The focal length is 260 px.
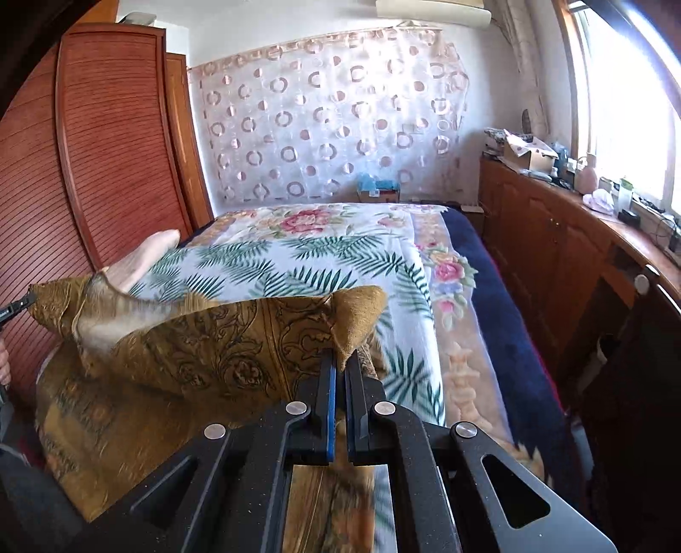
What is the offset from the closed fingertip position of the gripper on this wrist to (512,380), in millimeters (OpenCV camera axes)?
(367, 161, 330)

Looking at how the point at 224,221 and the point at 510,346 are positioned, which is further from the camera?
the point at 224,221

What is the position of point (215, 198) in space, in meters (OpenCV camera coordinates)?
(-1.123, -0.814, 2.092)

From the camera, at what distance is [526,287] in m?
1.237

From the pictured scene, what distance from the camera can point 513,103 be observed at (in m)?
1.283

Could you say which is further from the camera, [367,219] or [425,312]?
[367,219]

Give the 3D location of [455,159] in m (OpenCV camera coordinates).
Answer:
(0.894, -1.010, 1.753)

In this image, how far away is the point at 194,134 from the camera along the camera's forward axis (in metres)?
1.794

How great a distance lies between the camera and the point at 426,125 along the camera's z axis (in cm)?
165.6

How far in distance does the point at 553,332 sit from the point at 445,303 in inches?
31.64

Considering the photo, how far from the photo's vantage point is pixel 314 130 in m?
1.771

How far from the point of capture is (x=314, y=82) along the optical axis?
1.578m

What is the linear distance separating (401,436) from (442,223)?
1258 millimetres

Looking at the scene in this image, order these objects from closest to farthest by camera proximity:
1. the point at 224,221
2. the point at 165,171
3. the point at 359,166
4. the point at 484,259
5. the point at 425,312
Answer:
1. the point at 425,312
2. the point at 484,259
3. the point at 165,171
4. the point at 224,221
5. the point at 359,166

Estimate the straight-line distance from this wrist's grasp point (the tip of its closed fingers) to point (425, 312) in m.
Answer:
0.191

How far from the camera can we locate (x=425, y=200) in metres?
1.952

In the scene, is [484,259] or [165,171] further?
[165,171]

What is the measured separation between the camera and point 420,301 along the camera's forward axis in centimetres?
30.9

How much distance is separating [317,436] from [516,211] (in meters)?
1.705

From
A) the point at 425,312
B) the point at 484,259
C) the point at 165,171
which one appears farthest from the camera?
the point at 165,171

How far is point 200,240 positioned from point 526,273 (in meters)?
1.785

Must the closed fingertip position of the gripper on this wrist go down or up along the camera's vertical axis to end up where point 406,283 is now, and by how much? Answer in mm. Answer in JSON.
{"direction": "up", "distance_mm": 43}

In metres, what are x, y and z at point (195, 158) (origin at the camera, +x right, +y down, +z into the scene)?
(-1.269, -1.138, 1.859)

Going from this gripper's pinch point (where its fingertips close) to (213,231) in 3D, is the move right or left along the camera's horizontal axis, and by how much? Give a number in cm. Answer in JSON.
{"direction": "left", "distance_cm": 70.1}

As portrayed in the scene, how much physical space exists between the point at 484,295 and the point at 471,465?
0.780 meters

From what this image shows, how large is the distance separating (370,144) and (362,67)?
665mm

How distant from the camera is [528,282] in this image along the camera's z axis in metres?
1.210
